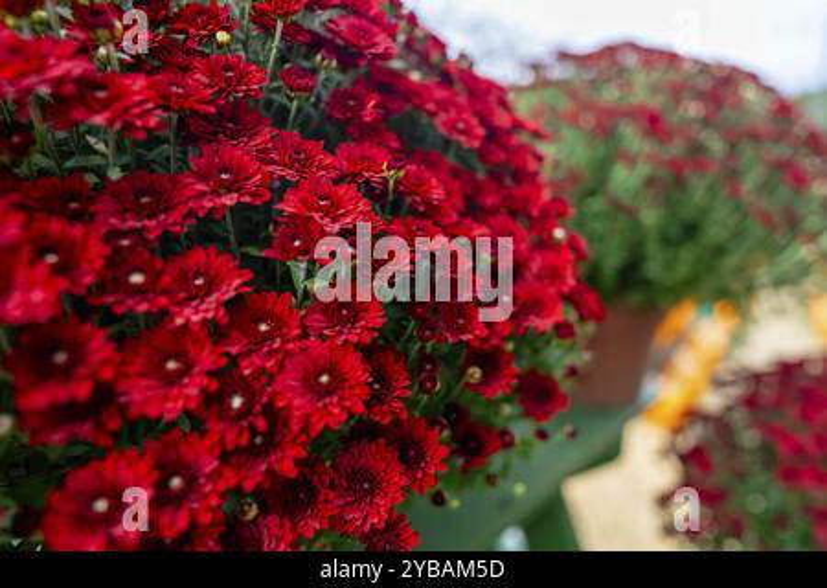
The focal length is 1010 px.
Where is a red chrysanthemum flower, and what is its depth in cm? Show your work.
Pixel: (98, 504)
Edge pixels: (50, 548), (147, 458)
Span in the image = √((147 − 50)² + (548 − 458)²) = 132 px
Real span ≈ 5.0 cm
Distance from the camera = focal length × real span ÷ span in the image = 1010 × 5.0 ÷ 132 = 38.3 cm
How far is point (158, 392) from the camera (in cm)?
38.5
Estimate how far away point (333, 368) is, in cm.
40.6
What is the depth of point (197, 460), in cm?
39.5
